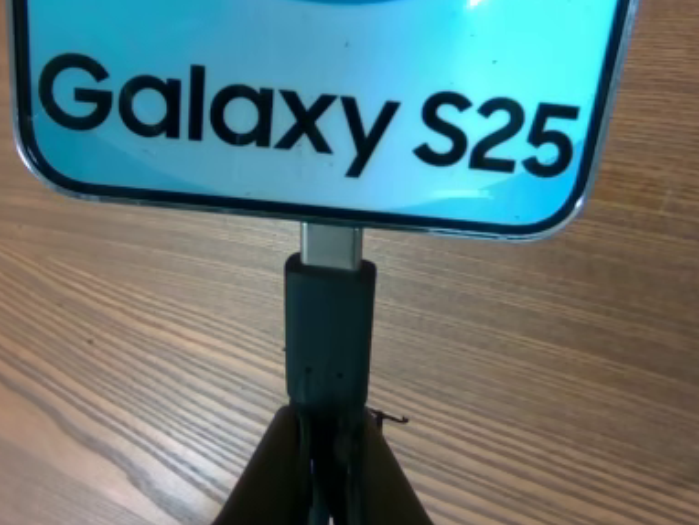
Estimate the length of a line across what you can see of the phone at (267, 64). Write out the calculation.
Actual size ≈ 7.1 cm
Edges: (13, 64), (619, 64)
Size in the image = 619 - 13 = 606 px
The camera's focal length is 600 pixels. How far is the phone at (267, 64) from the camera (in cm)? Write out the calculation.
Depth = focal length · actual size / size in the image = 600 · 7.1 / 606 = 7.0 cm
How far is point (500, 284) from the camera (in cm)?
31.4
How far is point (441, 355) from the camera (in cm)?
32.4
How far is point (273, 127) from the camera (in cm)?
7.1
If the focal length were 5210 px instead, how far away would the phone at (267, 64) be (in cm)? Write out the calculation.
Depth = focal length · actual size / size in the image = 5210 · 7.1 / 606 = 61.0 cm
